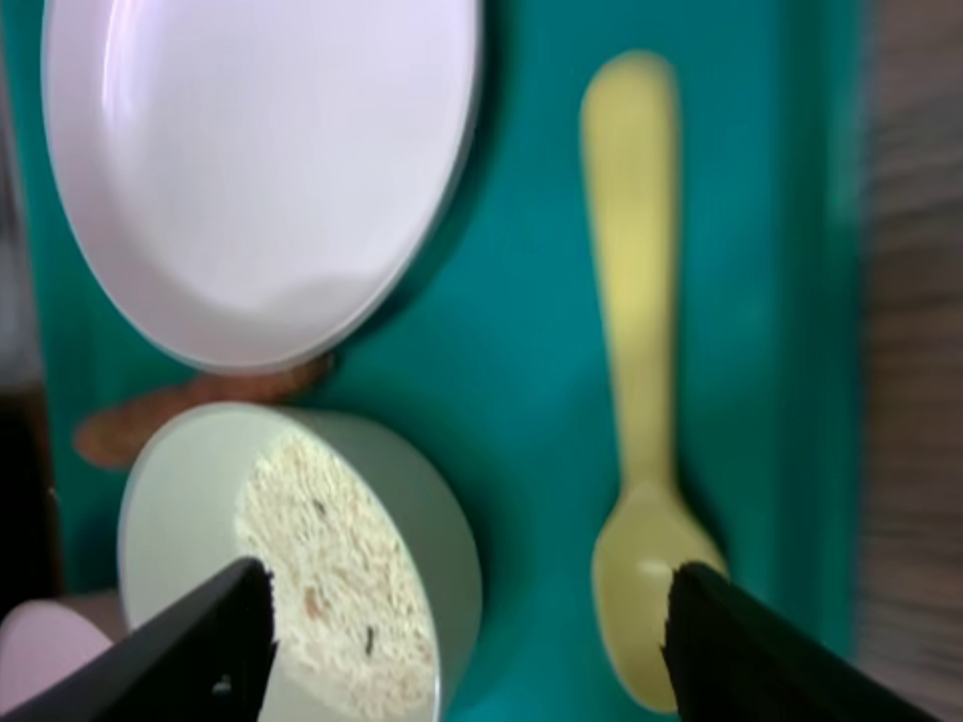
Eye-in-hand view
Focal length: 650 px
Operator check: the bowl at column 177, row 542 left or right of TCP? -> Left.
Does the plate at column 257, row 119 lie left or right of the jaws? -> Left.
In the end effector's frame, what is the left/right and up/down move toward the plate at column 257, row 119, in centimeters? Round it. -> Left: 7cm and up: 5cm.
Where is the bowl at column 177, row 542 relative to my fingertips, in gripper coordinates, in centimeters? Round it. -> Left: 10cm, down: 8cm and forward: 10cm.
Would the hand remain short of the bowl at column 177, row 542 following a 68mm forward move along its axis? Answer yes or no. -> Yes.
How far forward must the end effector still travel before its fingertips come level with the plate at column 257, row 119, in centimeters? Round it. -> 16cm.
